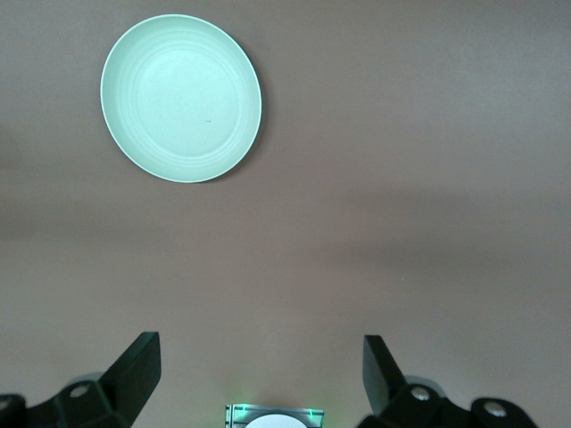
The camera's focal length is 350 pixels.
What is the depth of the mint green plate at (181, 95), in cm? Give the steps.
True size ≈ 22.7 cm
Opposite edges: (101, 98), (260, 98)
Apparent size = 260 − 101 = 159 px
Depth = focal length × true size / apparent size = 350 × 22.7 / 159 = 50.0 cm
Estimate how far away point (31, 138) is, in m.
0.526
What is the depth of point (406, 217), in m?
0.561
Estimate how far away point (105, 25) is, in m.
0.479
